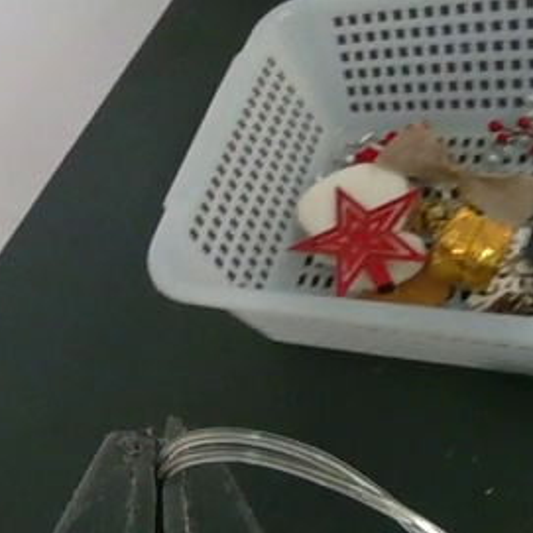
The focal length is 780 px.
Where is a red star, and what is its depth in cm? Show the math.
Location: (364, 240)
Endpoints: (293, 246), (401, 236)
Apparent size = sqrt((401 - 293)**2 + (246 - 236)**2) = 108 px
Real size ~ 6.8 cm
Depth = focal length * real size / apparent size = 780 * 6.8 / 108 = 49.1 cm
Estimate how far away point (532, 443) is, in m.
0.394
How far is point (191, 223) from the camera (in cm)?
46.4
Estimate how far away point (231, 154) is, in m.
0.501
